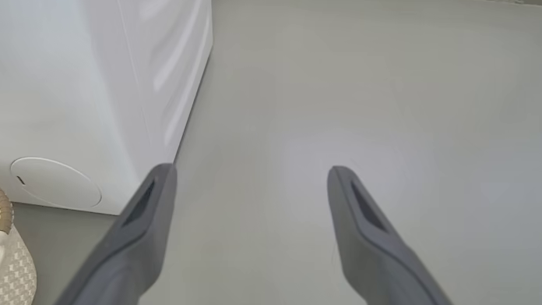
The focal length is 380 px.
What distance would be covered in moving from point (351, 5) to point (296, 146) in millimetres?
423

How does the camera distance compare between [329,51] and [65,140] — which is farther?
[329,51]

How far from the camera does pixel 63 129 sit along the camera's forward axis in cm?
34.4

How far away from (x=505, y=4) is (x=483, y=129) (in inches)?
17.24

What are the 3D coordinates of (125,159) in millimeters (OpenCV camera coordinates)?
(-145, 8, 373)

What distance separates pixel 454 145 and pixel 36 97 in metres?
0.539

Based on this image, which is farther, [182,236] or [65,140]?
[182,236]

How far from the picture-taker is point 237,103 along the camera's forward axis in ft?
2.010

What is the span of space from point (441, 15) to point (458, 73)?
19.6 centimetres

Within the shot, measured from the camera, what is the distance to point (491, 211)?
50.6 cm

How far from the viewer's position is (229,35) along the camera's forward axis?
72.1 cm

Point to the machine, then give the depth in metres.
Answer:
(53, 28), 0.259 metres

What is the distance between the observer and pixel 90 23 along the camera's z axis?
257mm

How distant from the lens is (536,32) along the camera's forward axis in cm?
78.7

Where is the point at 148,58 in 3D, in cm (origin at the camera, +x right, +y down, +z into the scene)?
(-12.4, -9.5, 37.2)

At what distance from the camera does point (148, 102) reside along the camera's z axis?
0.391 m

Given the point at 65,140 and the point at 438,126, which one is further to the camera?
the point at 438,126

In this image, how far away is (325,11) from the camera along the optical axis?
79.4 centimetres
